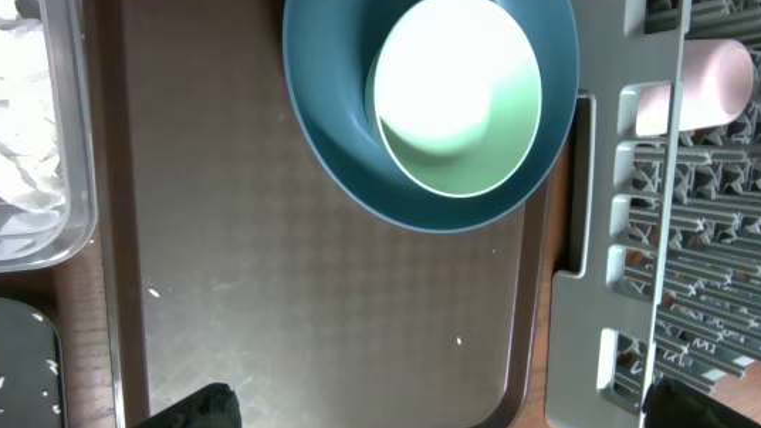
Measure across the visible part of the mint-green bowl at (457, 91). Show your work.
Real size ≈ 11.2 cm
Edges: (380, 133), (534, 56)
Size in pixels = √((534 - 380)² + (133 - 56)²) = 172 px
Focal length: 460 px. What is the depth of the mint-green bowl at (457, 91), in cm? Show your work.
Depth = focal length · real size / size in pixels = 460 · 11.2 / 172 = 30.0 cm
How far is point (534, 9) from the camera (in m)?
0.315
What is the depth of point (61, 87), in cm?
20.4
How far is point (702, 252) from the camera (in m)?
0.486
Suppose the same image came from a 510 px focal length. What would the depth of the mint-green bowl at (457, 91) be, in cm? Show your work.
Depth = focal length · real size / size in pixels = 510 · 11.2 / 172 = 33.2 cm
